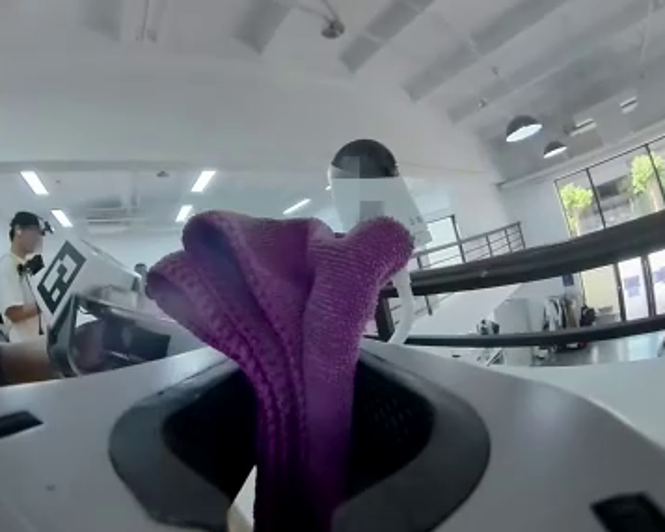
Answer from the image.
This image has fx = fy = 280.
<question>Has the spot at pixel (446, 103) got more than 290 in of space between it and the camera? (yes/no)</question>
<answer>No</answer>
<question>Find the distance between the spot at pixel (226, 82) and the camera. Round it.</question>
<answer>Around 241 cm</answer>
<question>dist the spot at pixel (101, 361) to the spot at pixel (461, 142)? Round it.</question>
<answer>Around 645 cm</answer>
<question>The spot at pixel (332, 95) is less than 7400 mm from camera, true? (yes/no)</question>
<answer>Yes</answer>
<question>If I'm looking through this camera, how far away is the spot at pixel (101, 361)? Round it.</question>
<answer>Around 17 cm</answer>
